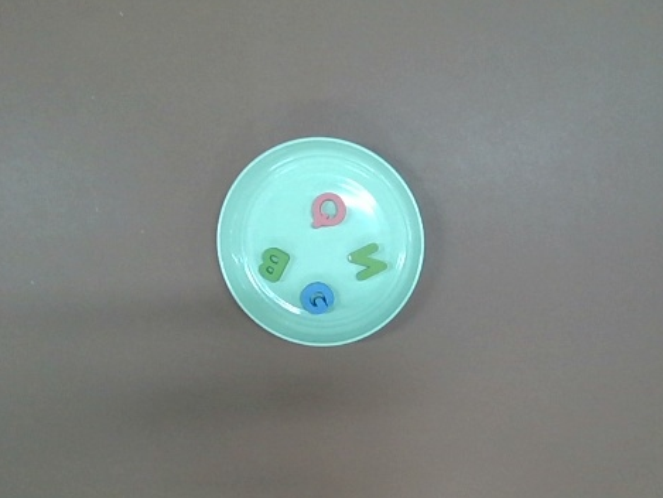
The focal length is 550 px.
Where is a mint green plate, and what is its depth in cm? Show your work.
Pixel: (320, 225)
Edge pixels: (246, 167), (393, 314)
Span in pixels = sqrt((393 - 246)^2 + (314 - 167)^2) = 208 px
Physical span: about 19.6 cm
Depth = focal length * physical span / span in pixels = 550 * 19.6 / 208 = 51.8 cm
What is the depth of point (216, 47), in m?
0.512
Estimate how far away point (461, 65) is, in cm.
51.3
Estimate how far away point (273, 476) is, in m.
0.597
